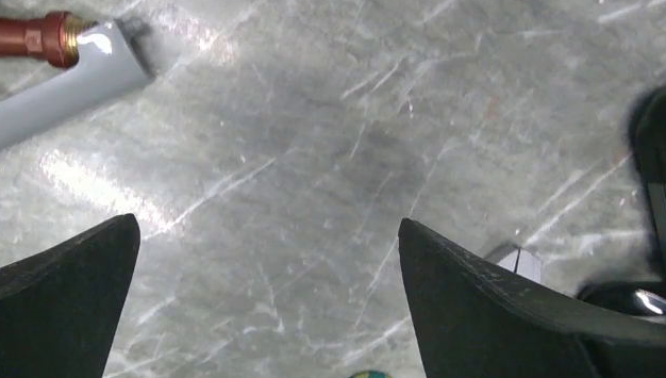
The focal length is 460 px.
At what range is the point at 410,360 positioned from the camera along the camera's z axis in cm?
29.6

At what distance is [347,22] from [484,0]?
7.6 cm

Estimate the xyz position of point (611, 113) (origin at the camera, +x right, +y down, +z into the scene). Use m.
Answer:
(0.160, -0.044, 0.281)

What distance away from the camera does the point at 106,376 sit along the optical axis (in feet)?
0.864

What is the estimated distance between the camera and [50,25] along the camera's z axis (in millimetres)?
196

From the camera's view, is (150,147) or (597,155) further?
(597,155)

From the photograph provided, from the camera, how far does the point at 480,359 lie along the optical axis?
93 mm

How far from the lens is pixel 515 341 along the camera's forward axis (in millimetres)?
79

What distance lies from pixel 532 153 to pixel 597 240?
73 millimetres

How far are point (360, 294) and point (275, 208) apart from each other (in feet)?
0.244

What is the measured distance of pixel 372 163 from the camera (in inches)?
10.32

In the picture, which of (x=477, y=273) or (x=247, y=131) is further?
(x=247, y=131)

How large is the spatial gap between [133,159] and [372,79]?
136 mm

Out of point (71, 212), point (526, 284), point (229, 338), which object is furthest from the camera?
point (229, 338)

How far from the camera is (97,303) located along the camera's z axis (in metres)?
0.112

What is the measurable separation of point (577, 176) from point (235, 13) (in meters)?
0.218

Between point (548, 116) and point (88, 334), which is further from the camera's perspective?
point (548, 116)

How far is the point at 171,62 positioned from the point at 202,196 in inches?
2.90

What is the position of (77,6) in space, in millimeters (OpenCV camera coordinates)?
(-129, -92, 215)

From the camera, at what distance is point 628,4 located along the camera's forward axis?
0.877ft

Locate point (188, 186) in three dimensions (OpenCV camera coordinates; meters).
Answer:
(-0.080, -0.001, 0.246)

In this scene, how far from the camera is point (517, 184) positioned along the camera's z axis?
0.281 meters

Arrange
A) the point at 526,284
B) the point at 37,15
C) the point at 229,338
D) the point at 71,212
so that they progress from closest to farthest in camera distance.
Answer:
the point at 526,284 → the point at 37,15 → the point at 71,212 → the point at 229,338
